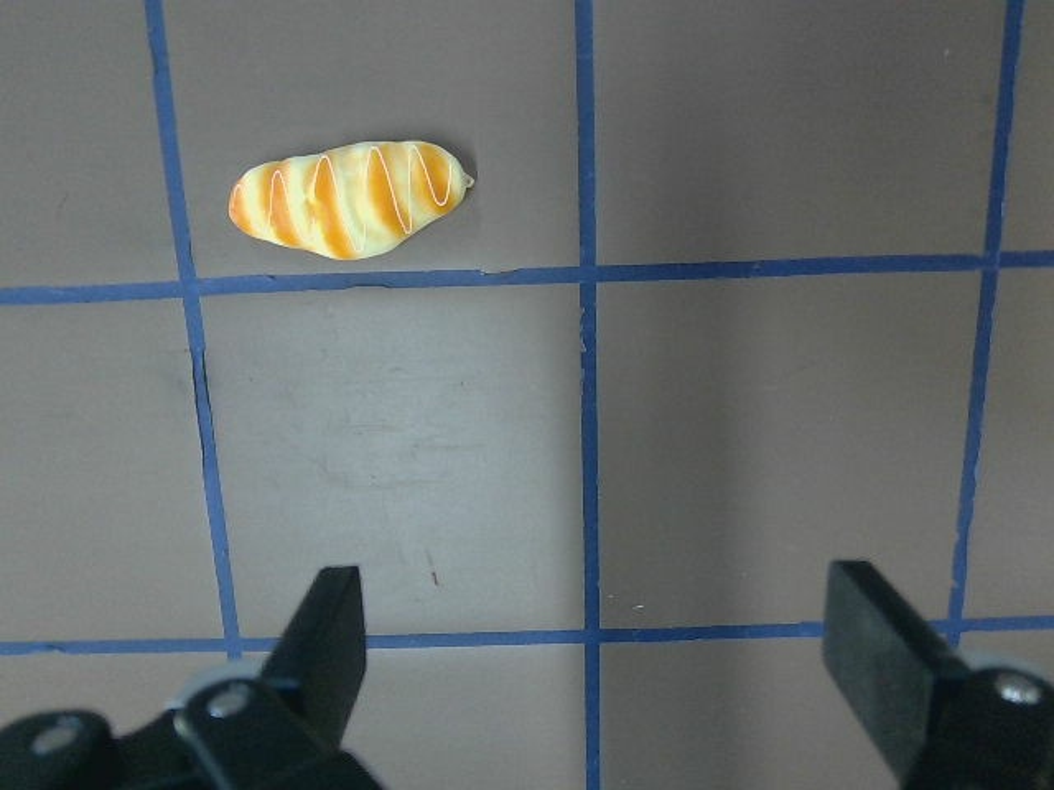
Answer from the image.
Ignore everything else; how wide is the toy bread roll in centimeters? Tell me briefly. Answer: Maybe 5.9 cm.
how long is the toy bread roll
Use centimeters. Tell me briefly. Answer: I'd say 13.3 cm.
Please tell me the depth of the toy bread roll as seen from the camera. Use centimeters. Tell me briefly. Answer: It's 41.6 cm away.
